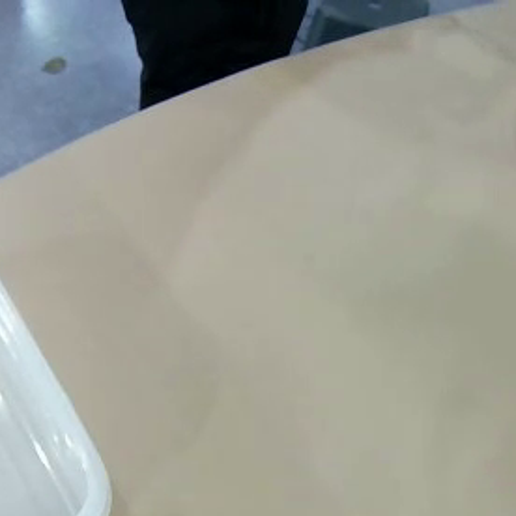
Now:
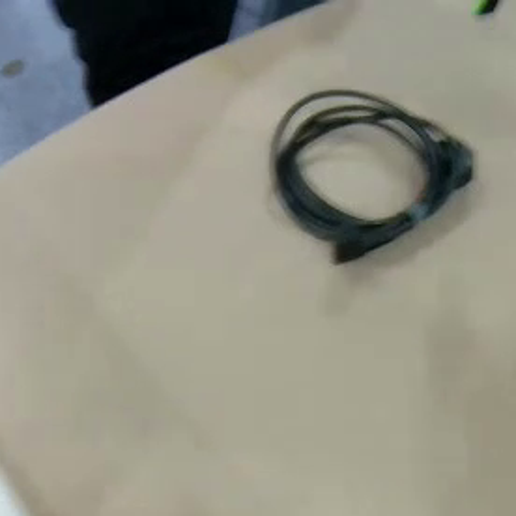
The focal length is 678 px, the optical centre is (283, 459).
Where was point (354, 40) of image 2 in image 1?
[417, 66]
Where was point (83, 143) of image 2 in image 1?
[157, 129]
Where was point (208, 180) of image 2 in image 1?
[277, 178]
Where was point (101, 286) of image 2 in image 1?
[169, 265]
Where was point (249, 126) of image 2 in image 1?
[317, 133]
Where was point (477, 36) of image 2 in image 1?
out of view
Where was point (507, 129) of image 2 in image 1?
out of view
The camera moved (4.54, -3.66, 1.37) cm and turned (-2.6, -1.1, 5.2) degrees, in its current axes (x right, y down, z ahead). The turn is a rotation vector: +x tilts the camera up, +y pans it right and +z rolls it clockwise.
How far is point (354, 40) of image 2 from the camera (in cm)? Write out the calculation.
In image 1: (417, 66)
Lens distortion: too large to triangulate
Depth by eye ≈ 61.7 cm
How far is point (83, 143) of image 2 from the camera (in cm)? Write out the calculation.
In image 1: (157, 129)
Lens distortion: too large to triangulate
Depth by eye ≈ 54.5 cm
